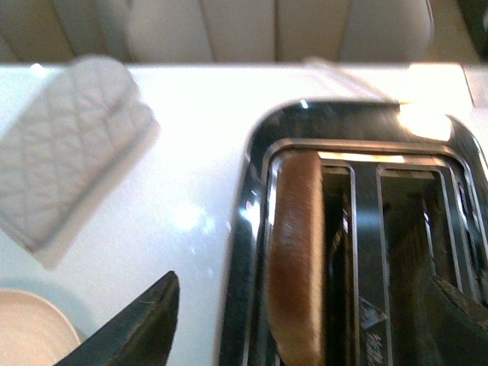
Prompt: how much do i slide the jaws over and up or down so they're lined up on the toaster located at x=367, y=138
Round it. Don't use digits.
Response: Right by two inches, up by zero inches.

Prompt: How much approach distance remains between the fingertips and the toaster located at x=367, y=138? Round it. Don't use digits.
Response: Five inches.

